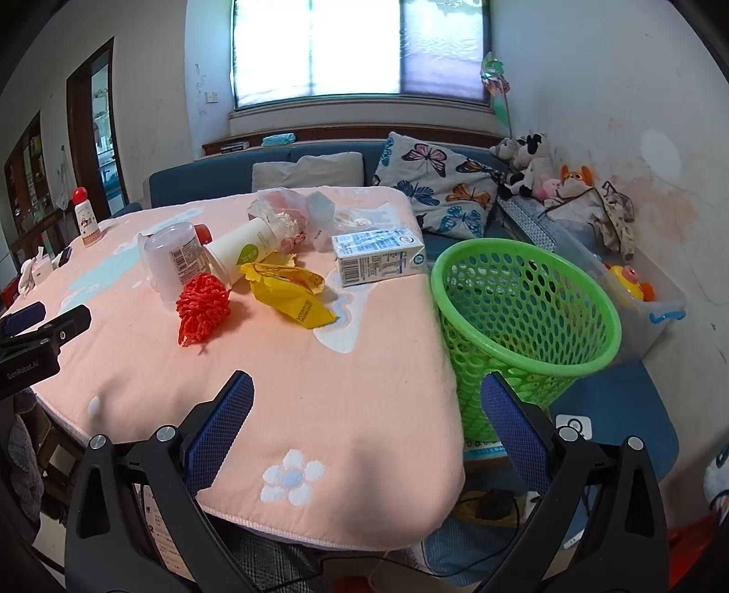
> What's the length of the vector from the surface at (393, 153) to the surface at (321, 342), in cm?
117.3 centimetres.
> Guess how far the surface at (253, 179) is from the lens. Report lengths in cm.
130.7 centimetres.
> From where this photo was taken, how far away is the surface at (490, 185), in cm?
118.5 centimetres.
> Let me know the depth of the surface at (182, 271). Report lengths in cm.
28.1 centimetres.
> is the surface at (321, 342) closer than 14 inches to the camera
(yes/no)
Yes.
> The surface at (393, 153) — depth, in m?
1.193 metres.
